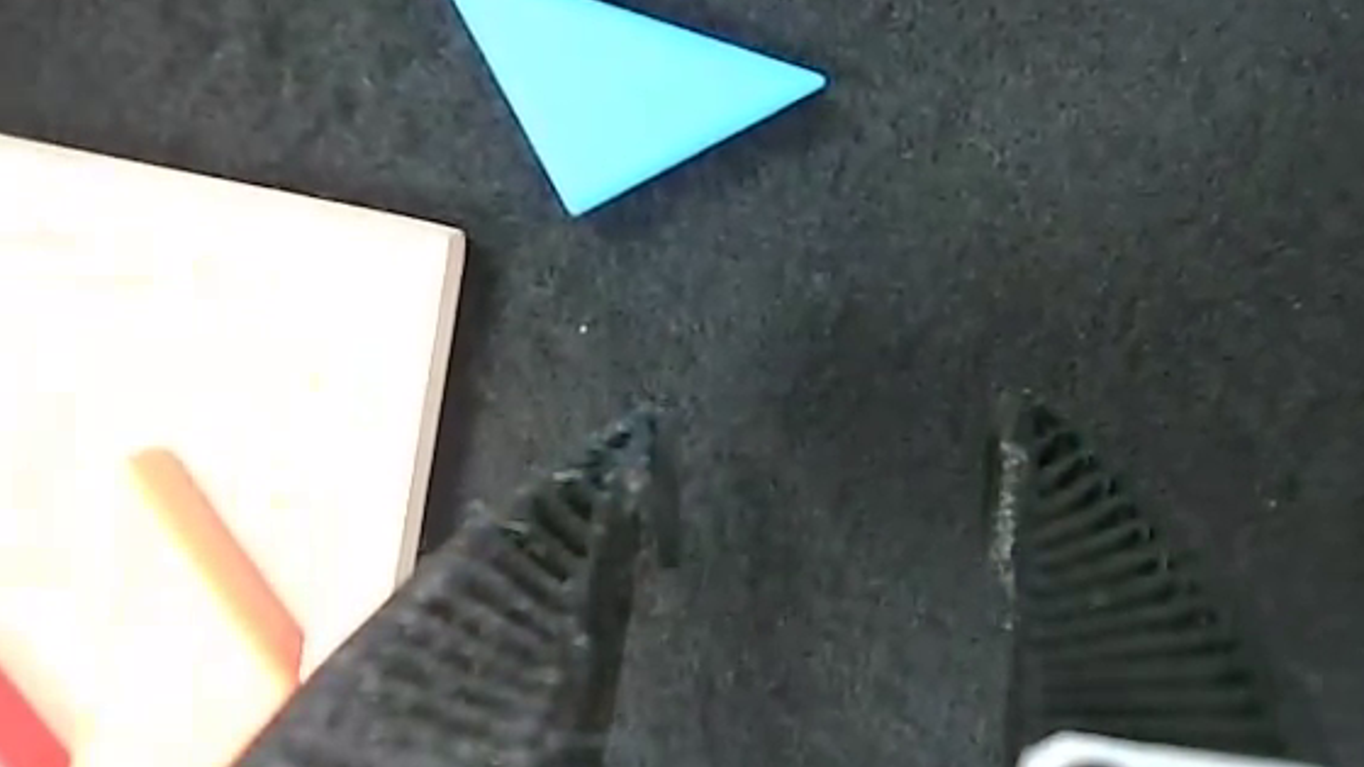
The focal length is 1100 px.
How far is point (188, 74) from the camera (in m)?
0.137
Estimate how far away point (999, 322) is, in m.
0.143
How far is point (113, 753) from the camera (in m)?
0.138
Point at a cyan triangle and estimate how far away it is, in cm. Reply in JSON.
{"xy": [615, 76], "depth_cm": 12.9}
